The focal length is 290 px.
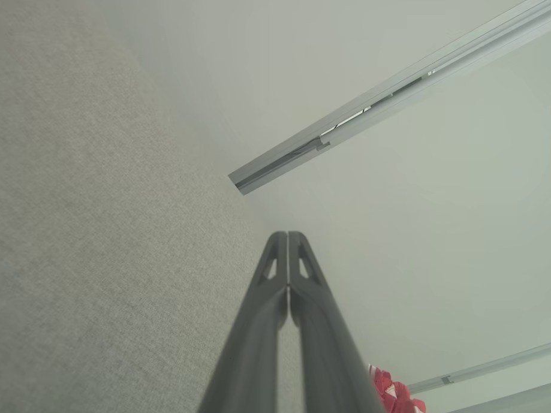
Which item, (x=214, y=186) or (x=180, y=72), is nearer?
(x=214, y=186)

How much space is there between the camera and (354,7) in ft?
1.868

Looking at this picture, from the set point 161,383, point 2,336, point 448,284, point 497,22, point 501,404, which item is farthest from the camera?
point 501,404

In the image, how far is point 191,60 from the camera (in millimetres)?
622

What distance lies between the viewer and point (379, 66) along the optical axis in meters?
0.617

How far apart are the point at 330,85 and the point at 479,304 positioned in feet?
2.753

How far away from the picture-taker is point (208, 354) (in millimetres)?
221

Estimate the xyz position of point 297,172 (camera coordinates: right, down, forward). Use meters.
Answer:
(0.056, -0.084, 0.738)

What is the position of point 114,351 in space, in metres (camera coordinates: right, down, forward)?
(-0.091, 0.082, 0.165)

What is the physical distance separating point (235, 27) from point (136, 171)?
47.0 centimetres

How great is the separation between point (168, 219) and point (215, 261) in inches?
2.40

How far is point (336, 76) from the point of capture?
0.628m

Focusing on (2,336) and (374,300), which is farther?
(374,300)

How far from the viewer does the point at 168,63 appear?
0.626 m

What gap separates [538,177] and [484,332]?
0.577 metres

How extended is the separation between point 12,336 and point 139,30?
0.639 meters

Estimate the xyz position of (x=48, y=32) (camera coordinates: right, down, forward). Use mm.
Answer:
(-186, -143, 246)

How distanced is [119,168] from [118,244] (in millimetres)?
69

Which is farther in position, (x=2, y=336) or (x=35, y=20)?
(x=35, y=20)

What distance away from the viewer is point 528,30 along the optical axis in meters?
0.544

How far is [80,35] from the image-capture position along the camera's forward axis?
0.934ft

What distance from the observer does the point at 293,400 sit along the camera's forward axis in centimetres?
28.5

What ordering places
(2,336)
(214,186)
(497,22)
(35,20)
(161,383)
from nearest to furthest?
(2,336) < (161,383) < (35,20) < (214,186) < (497,22)
